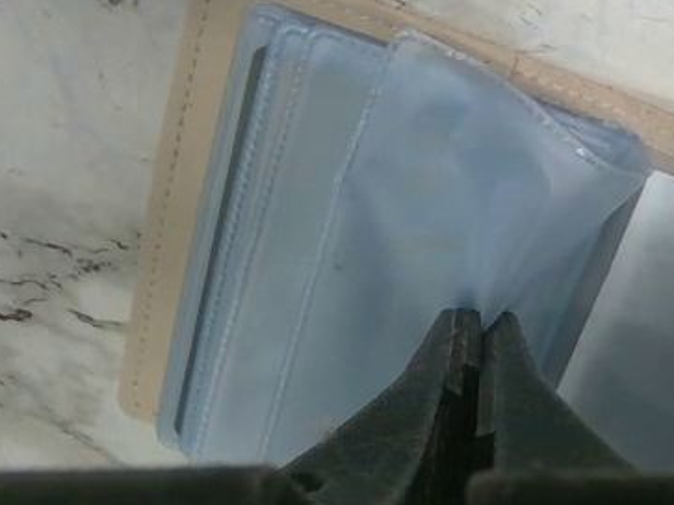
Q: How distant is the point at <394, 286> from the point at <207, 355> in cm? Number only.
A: 5
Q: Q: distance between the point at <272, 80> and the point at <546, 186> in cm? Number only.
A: 6
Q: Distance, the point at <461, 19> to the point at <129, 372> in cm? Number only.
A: 11
